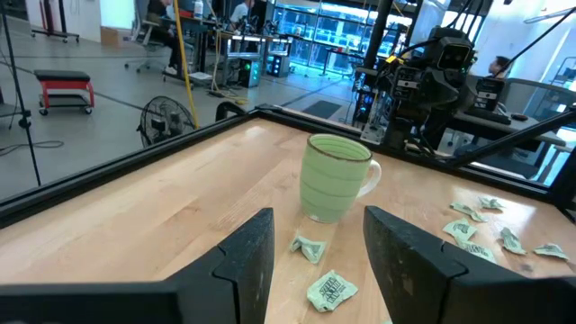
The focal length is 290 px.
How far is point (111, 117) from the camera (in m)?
2.999
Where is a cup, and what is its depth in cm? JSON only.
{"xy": [337, 161], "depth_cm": 34.9}
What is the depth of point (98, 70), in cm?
453.0
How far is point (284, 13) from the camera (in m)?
4.536
